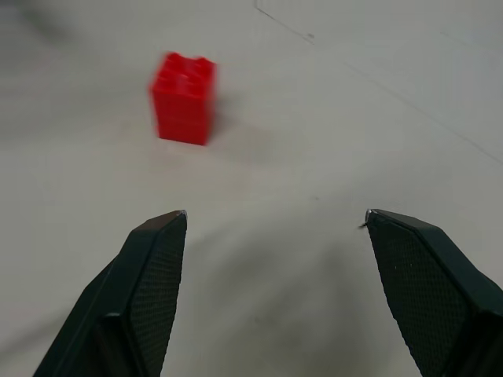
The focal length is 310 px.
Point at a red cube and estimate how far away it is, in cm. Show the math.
Pixel: (182, 88)
Endpoints: (175, 140), (189, 58)
Size in the image = sqrt((189 - 175)^2 + (140 - 58)^2) = 83 px
Real size ≈ 4.6 cm
Depth = focal length * real size / size in the image = 310 * 4.6 / 83 = 17.2 cm
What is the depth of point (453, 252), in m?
0.069
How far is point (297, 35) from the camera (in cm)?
27.3
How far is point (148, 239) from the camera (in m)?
0.073
